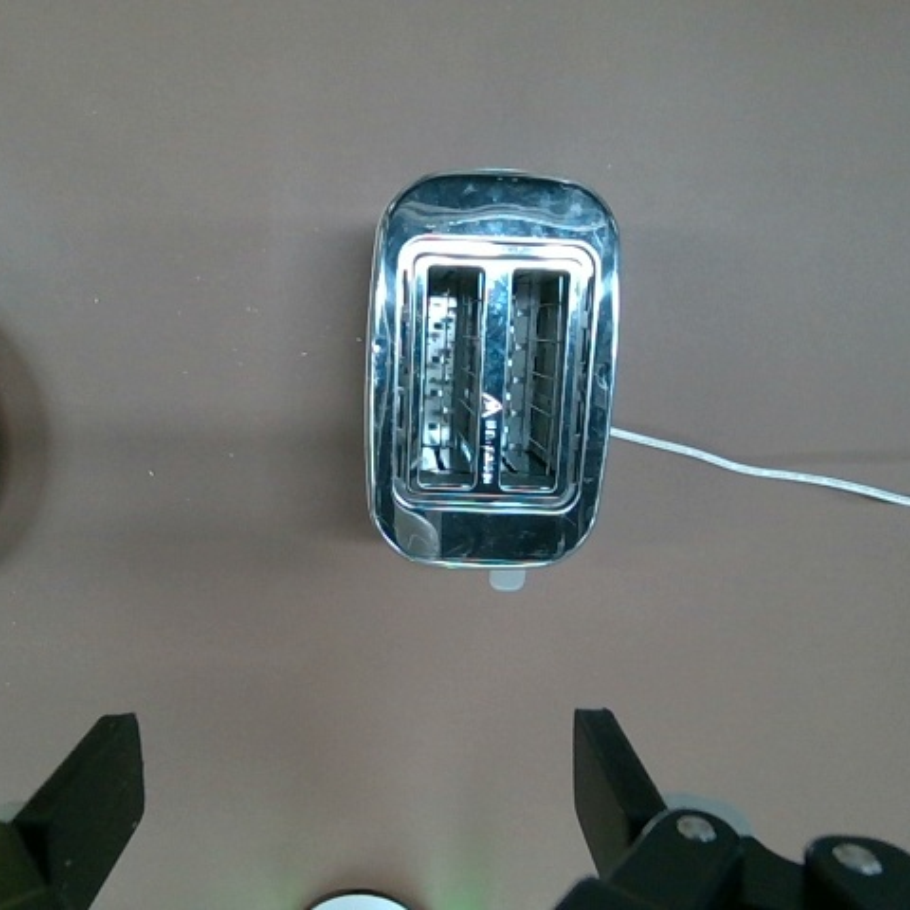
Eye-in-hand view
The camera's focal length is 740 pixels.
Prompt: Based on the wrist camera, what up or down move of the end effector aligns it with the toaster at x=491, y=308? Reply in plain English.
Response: Move 4.6 inches up.

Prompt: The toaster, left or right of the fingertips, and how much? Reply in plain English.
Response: 2.6 inches to the right or so.

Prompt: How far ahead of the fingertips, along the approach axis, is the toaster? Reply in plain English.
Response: It's 11.8 inches.

